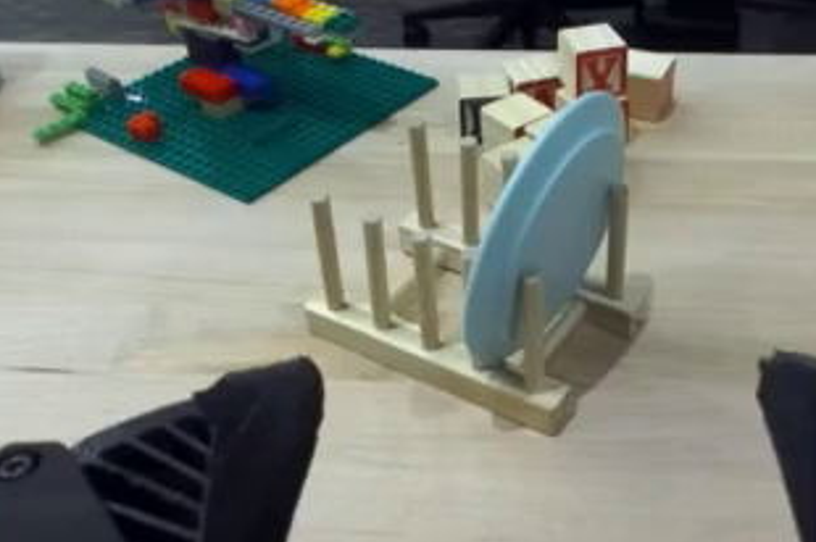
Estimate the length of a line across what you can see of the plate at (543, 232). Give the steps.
Actual size ≈ 10.8 cm
Edge pixels: (492, 364), (600, 93)
Size in pixels = sqrt((600 - 492)^2 + (364 - 93)^2) = 292 px
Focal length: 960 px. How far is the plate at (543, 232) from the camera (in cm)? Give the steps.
Distance from the camera = focal length * actual size / size in pixels = 960 * 10.8 / 292 = 35.5 cm
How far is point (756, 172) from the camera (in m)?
0.527
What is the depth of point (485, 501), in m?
0.357
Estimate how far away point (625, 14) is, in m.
2.527
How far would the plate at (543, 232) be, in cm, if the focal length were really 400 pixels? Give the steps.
Distance from the camera = focal length * actual size / size in pixels = 400 * 10.8 / 292 = 14.8 cm
